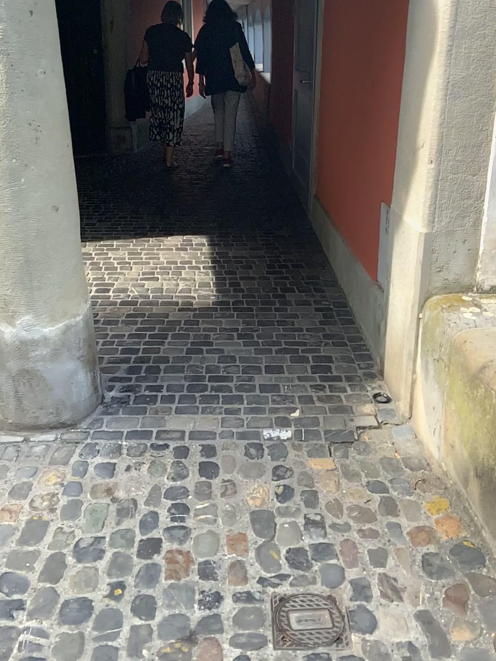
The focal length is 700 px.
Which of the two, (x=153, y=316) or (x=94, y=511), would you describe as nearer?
(x=94, y=511)

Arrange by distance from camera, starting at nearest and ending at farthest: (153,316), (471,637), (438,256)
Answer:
(471,637) < (438,256) < (153,316)

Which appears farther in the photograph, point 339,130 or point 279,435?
point 339,130

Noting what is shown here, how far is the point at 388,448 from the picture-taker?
105 inches

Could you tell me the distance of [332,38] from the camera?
14.4 feet

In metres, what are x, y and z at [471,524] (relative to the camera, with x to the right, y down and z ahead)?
(0.70, 0.60, 2.20)

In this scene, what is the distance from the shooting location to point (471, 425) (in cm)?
217

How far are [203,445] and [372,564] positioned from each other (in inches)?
32.5

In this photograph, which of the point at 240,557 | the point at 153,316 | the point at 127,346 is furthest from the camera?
the point at 153,316

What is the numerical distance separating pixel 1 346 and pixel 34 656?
1152 millimetres

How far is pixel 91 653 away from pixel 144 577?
282mm

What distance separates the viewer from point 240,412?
2899 millimetres

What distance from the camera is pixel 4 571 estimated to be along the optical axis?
2.09m

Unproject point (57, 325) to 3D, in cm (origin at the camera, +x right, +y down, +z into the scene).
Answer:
(-71, -2, 265)

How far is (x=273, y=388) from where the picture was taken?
10.1ft

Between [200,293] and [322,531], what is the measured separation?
81.3 inches

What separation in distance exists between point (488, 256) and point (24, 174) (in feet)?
5.51

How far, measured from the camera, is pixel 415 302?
8.64 ft

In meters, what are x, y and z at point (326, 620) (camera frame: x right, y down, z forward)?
(0.21, 0.78, 1.93)

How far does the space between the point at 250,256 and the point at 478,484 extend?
2.78 metres

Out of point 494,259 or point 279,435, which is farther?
point 279,435

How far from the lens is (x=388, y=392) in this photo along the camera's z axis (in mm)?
3022

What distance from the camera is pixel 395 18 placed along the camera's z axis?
9.57 feet
